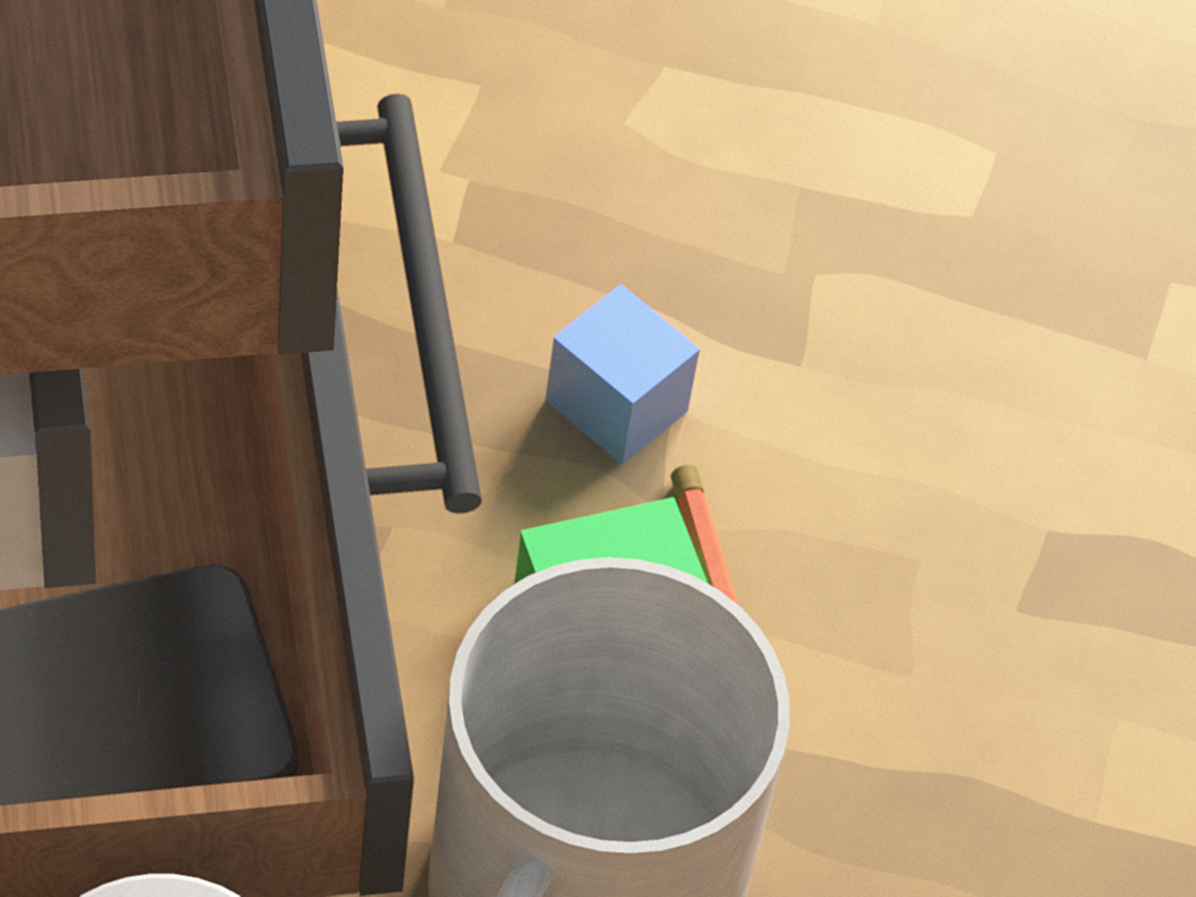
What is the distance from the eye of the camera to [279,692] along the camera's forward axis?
104.2 centimetres

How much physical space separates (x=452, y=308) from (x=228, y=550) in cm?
12.7

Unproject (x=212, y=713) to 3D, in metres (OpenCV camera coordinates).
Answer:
(-0.108, 0.074, 1.035)

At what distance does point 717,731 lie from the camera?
1027 millimetres

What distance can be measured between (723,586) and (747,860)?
0.436 ft

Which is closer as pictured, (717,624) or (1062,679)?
(717,624)

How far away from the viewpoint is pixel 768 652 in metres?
0.976

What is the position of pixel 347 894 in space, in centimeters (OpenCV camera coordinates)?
(-6.9, 12.3, 101.9)

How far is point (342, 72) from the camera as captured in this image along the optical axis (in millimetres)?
1209

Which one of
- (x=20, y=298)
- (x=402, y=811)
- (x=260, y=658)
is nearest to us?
(x=20, y=298)

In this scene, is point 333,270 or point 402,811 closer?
point 333,270

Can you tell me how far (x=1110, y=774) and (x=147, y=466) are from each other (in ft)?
0.974

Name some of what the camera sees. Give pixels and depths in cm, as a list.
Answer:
- block (621,374): 110.9 cm

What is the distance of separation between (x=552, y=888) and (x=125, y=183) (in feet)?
0.904

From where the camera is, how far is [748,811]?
0.952 metres

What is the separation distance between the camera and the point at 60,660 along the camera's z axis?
3.412ft

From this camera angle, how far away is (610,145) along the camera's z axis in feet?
3.944

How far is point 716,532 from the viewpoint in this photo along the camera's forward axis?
3.673ft
